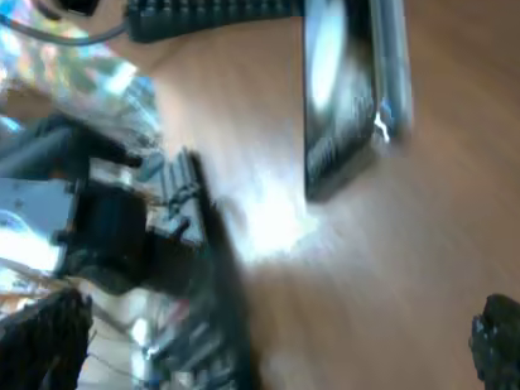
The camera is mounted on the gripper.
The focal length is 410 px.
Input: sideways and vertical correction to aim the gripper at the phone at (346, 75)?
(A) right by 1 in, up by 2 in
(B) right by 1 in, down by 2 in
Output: (A)
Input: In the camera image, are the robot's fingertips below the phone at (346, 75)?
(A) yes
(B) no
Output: (A)
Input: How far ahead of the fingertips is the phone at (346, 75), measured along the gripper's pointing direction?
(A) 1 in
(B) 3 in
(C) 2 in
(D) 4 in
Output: (C)
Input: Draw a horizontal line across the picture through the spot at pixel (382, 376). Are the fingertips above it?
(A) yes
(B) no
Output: (A)
